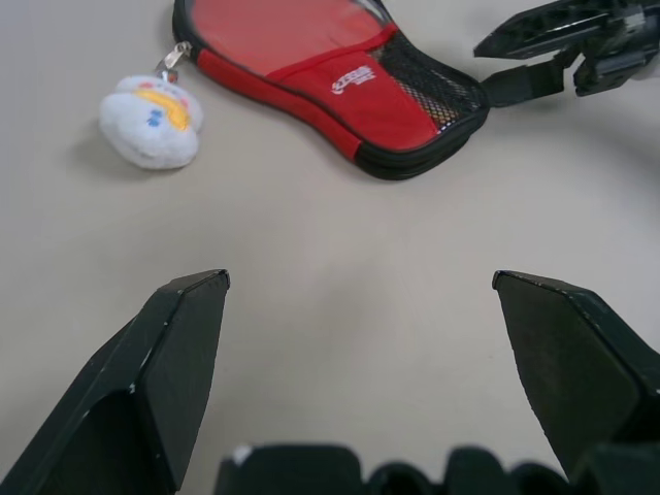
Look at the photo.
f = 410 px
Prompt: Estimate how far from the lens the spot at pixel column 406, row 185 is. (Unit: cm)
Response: It's roughly 26.2 cm from the lens.

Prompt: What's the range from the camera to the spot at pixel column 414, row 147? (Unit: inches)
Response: It's roughly 9.9 in from the lens.

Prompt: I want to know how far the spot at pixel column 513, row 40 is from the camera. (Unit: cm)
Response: Maybe 25.8 cm.

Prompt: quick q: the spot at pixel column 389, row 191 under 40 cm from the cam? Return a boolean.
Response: True

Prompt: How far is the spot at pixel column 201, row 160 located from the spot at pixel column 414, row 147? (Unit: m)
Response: approx 0.132 m

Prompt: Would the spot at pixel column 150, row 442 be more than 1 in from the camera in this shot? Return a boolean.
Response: True

